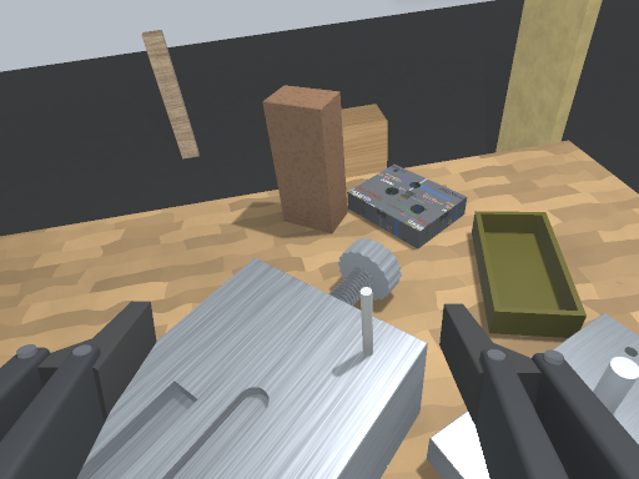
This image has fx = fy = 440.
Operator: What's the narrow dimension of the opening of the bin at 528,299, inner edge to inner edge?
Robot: 5.1 centimeters.
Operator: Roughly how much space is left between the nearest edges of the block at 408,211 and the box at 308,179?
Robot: 0.6 centimeters.
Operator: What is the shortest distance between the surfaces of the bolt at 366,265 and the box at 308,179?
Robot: 5.6 centimeters.
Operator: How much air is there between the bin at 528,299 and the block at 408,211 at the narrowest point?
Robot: 2.0 centimeters.
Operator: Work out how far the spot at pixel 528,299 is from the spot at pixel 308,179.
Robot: 20.5 centimeters.
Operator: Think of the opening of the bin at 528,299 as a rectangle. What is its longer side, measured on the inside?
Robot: 10.7 centimeters.
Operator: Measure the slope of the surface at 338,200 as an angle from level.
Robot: 90°.
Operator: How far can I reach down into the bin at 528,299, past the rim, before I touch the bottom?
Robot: 2.1 centimeters.
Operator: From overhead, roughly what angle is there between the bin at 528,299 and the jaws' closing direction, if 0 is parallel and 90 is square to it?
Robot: 83°.
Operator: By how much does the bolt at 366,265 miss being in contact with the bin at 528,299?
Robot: 6.4 centimeters.
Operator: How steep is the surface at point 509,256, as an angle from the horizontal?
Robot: 0°.
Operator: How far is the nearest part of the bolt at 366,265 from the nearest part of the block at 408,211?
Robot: 5.6 centimeters.
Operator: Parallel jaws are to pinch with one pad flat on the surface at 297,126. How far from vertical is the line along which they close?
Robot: 90°.
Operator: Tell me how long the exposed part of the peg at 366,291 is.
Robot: 4.7 centimeters.
